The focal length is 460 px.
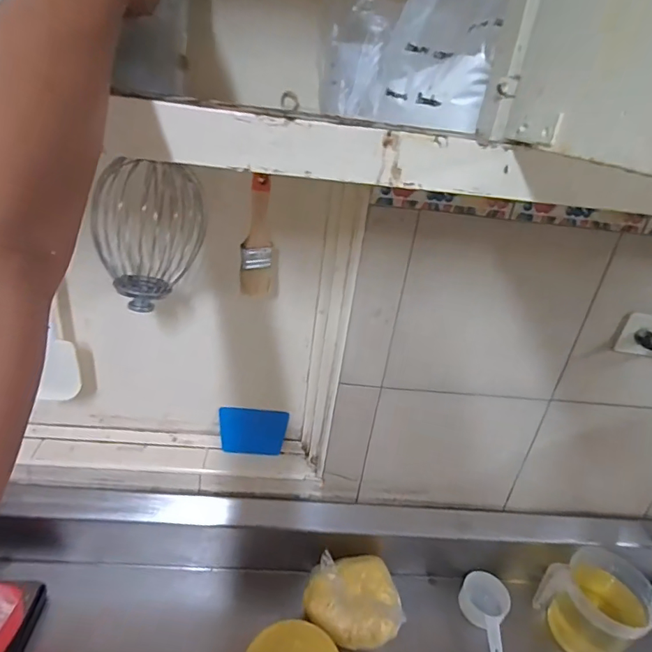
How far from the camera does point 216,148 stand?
1.170ft

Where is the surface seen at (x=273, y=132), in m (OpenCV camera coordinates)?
(-0.041, -0.150, 0.355)

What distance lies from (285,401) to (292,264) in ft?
0.884

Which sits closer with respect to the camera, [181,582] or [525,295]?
[525,295]

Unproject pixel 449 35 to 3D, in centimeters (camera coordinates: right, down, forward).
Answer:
(11.7, -27.5, 43.0)

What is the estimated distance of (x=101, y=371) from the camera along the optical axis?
2.679 feet

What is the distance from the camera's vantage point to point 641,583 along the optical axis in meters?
0.806

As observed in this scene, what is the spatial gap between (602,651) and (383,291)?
0.760 m

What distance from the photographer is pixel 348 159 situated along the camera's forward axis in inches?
14.35

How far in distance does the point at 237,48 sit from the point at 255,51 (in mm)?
24

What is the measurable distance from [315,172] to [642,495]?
94.3cm

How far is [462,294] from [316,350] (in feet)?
0.855

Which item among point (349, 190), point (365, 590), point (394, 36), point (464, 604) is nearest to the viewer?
point (394, 36)

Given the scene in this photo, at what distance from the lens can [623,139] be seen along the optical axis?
0.837 feet

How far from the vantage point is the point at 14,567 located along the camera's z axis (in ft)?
2.730

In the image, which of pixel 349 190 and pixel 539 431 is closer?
pixel 349 190

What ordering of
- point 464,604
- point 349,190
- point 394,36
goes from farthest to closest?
point 464,604 > point 349,190 > point 394,36

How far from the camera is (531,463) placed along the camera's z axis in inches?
33.15

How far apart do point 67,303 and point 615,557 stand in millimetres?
1058

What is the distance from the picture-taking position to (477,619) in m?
0.850

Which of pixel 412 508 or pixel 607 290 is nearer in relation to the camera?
pixel 607 290

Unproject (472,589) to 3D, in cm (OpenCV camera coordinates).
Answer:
(28.3, 50.8, 87.7)

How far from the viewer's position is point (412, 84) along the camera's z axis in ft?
1.454
